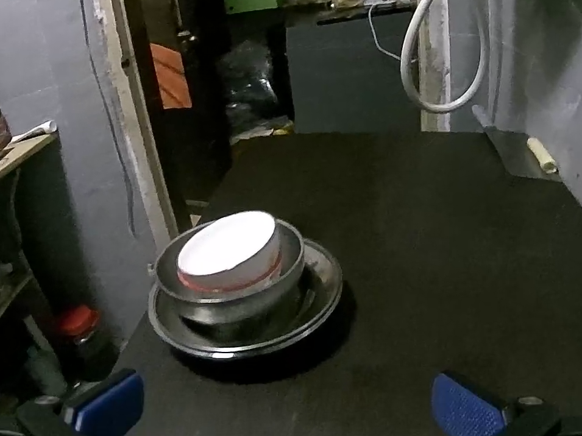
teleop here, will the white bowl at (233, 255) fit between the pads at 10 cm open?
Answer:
Yes
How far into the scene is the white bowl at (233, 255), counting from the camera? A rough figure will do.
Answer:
34 cm
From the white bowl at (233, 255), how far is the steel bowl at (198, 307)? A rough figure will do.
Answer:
5 cm
